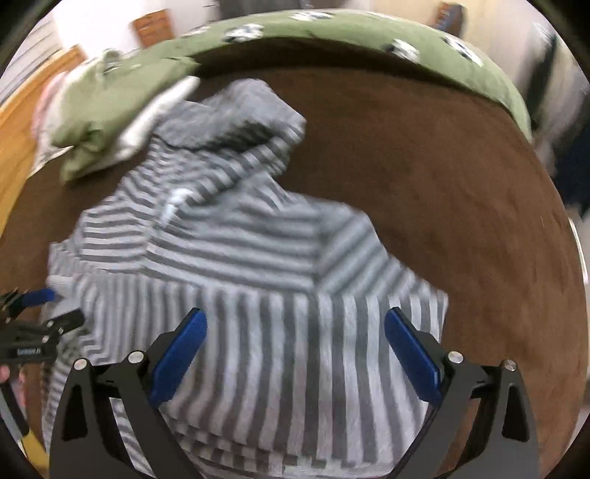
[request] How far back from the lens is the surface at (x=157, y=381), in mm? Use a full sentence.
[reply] The surface at (x=157, y=381) appears at a camera distance of 60 mm.
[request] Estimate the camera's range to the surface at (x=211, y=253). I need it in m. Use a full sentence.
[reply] In this image, the depth of the surface at (x=211, y=253) is roughly 0.203 m.
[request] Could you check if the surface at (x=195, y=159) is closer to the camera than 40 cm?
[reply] Yes.
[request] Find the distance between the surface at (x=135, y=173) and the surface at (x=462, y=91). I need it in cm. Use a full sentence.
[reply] A straight line from the surface at (x=135, y=173) to the surface at (x=462, y=91) would be 70.9 cm long.
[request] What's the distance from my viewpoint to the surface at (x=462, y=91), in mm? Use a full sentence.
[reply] In this image, the depth of the surface at (x=462, y=91) is roughly 353 mm.
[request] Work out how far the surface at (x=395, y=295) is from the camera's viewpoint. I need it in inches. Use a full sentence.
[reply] The z-distance from the camera to the surface at (x=395, y=295) is 6.8 in.
